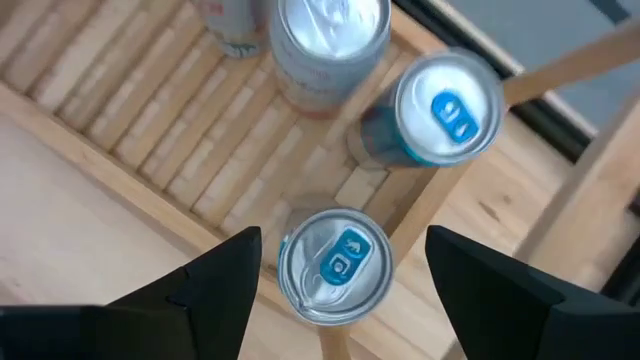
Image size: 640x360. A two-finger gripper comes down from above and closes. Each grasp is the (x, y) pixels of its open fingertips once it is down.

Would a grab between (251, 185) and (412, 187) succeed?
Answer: No

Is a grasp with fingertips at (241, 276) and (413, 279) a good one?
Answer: Yes

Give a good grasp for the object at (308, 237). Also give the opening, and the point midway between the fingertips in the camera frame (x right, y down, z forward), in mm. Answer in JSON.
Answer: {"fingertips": [[265, 284], [392, 221]], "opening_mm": 73, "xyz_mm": [7, 36, 168]}

